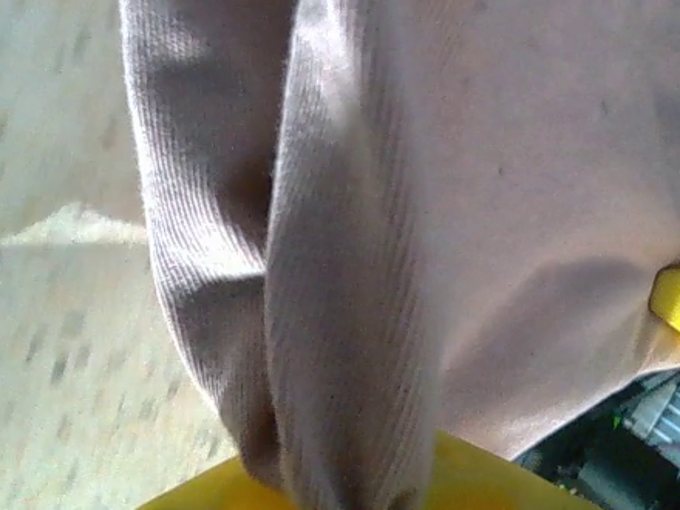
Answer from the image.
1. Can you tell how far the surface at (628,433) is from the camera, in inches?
17.3
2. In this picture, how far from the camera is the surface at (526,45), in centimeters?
13.9
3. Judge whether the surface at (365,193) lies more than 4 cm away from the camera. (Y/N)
Y.
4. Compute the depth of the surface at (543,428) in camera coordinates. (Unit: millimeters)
179
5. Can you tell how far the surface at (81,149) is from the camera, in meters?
0.098
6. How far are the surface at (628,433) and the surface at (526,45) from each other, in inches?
15.4
